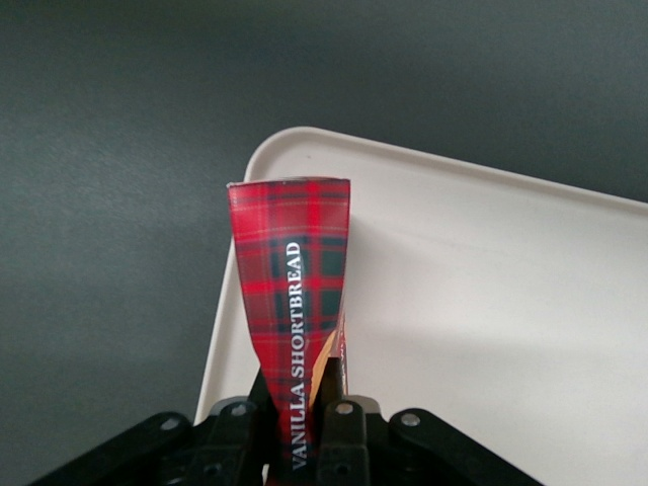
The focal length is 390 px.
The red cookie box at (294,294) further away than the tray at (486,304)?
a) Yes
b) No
b
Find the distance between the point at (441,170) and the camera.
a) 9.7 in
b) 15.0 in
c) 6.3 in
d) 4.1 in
a
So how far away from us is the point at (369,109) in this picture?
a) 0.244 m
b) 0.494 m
a
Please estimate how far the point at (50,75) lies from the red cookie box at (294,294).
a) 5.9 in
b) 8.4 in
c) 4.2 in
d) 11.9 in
b
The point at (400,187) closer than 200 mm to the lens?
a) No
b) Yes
a
